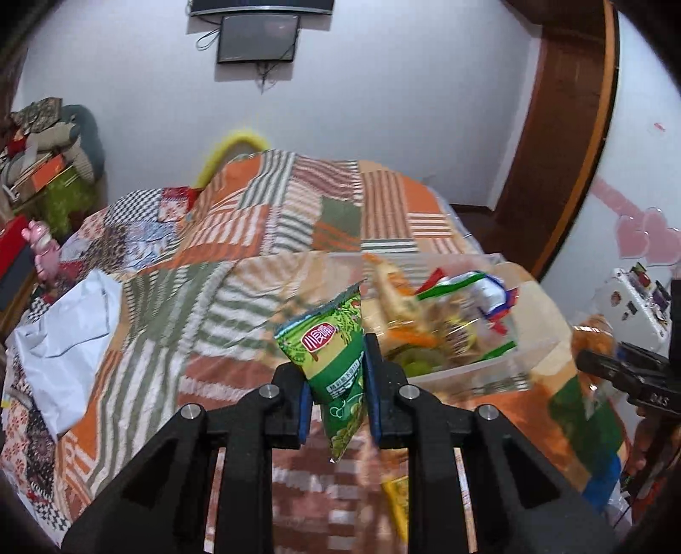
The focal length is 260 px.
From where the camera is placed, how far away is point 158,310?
9.96 inches

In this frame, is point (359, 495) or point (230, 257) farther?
point (230, 257)

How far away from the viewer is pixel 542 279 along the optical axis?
117.1cm

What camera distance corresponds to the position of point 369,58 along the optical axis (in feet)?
3.585

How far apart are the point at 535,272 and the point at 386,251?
1.173 meters

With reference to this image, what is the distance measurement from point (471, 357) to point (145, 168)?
166.9 centimetres

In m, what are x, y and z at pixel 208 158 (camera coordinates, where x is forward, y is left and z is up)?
(1.228, 0.744, 0.658)

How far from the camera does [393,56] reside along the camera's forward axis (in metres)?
1.108

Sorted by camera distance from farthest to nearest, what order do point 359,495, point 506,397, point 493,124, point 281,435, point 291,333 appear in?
point 493,124, point 506,397, point 359,495, point 291,333, point 281,435

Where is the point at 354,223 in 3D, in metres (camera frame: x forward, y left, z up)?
(0.602, -0.030, 0.120)

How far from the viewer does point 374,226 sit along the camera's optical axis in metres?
0.619

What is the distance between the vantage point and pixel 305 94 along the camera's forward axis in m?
1.169

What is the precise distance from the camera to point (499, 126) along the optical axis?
1.596 metres

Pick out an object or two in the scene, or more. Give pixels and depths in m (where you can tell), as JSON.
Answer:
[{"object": "white bag", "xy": [64, 345]}, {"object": "yellow packet", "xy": [398, 494], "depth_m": 0.145}, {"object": "small green snack packet", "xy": [334, 353], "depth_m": 0.090}, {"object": "clear plastic bin", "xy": [464, 370]}]

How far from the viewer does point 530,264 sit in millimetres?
1707

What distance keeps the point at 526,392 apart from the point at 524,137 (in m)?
2.262

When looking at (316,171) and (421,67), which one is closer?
(316,171)

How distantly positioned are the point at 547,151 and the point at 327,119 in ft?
5.530
